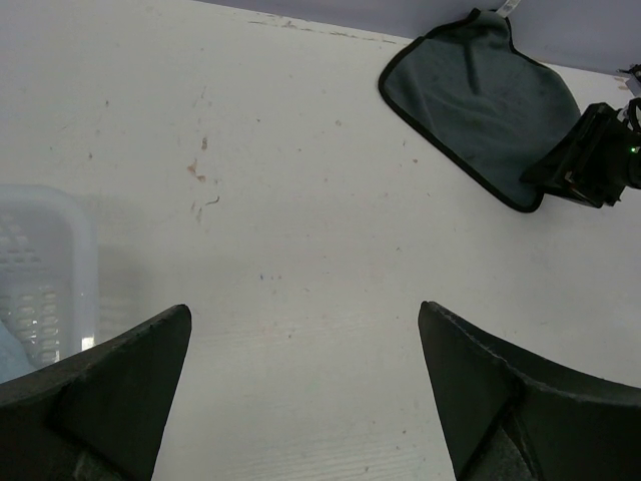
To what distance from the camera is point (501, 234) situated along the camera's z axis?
49.8 centimetres

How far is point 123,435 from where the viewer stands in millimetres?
96

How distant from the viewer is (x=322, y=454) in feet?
1.134

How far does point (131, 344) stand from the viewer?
0.332ft

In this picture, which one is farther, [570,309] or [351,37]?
[351,37]

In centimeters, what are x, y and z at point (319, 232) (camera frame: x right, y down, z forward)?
(-0.8, -1.2, 41.7)

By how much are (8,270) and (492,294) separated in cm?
47.4

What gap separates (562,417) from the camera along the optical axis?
62 mm

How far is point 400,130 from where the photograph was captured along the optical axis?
50.0 centimetres

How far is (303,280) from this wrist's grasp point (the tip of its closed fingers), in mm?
247

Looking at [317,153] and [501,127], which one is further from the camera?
[501,127]

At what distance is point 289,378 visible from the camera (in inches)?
14.10

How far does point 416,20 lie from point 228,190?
1.288 ft

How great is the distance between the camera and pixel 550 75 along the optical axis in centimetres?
61.9

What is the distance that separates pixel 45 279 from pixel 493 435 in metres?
0.354

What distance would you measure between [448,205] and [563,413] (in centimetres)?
44.5

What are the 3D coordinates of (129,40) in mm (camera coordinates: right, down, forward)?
(-215, -221, 421)

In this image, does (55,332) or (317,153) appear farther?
(317,153)

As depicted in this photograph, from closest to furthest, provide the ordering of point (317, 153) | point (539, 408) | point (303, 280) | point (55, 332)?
point (539, 408), point (55, 332), point (303, 280), point (317, 153)

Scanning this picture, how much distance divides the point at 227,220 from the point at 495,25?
0.507 metres

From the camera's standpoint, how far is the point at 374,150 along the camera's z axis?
1.563 feet

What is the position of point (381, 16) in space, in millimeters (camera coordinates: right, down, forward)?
(76, -321, 547)

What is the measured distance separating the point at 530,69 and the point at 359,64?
311 millimetres

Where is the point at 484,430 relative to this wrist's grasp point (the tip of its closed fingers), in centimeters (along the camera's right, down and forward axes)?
(4.5, 2.0, -5.7)

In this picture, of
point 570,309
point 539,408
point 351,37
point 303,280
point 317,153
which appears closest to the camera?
point 539,408

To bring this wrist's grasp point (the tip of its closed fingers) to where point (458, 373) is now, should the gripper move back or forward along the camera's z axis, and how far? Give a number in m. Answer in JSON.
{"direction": "back", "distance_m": 0.040}

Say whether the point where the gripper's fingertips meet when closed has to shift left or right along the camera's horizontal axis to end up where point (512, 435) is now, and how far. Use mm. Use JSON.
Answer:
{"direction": "right", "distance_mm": 46}
